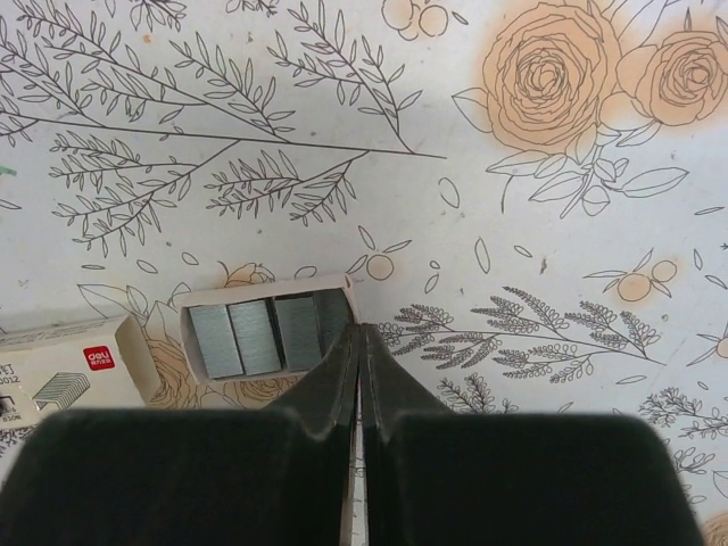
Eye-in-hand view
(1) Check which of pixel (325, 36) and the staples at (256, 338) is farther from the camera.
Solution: The staples at (256, 338), I'd say.
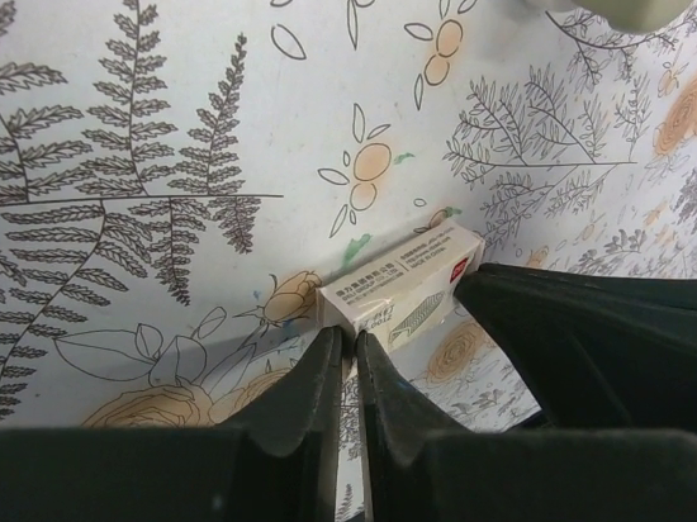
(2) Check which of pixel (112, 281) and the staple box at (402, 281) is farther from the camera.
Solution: The staple box at (402, 281), I'd say.
